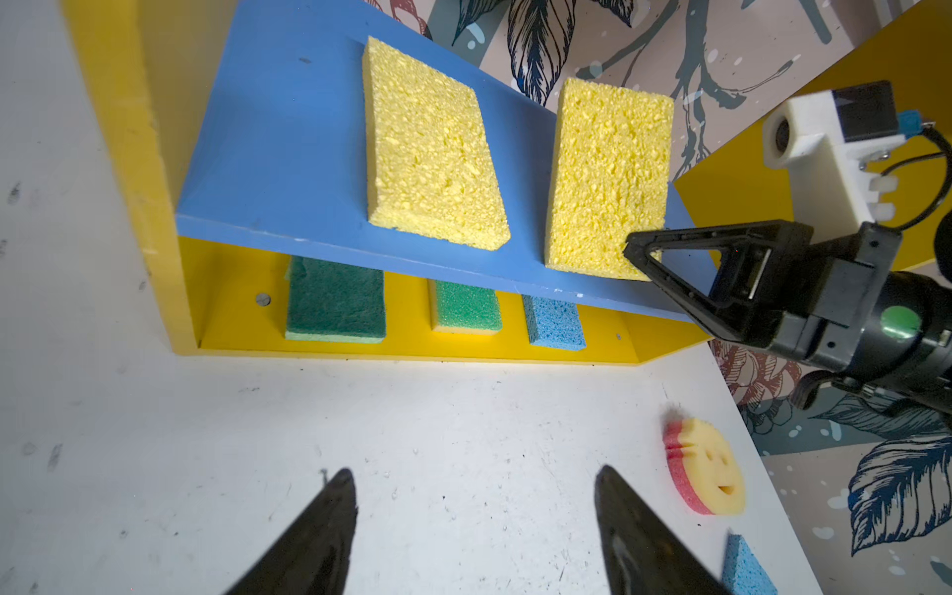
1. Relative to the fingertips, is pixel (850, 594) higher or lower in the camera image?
Pixel (850, 594) is lower in the camera image.
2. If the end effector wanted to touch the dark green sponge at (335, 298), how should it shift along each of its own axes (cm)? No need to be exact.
Move the gripper 10 cm left, 3 cm down and 16 cm forward.
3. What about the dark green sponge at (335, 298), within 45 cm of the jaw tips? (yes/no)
Yes.
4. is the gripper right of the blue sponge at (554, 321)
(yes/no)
No.
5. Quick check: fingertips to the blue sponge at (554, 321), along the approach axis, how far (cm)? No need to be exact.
Around 27 cm forward.
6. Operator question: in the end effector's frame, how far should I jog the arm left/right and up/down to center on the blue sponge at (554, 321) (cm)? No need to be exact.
The sideways and vertical offset from the gripper's axis to the blue sponge at (554, 321) is 9 cm right and 12 cm down.
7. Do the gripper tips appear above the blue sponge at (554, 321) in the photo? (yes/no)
No.
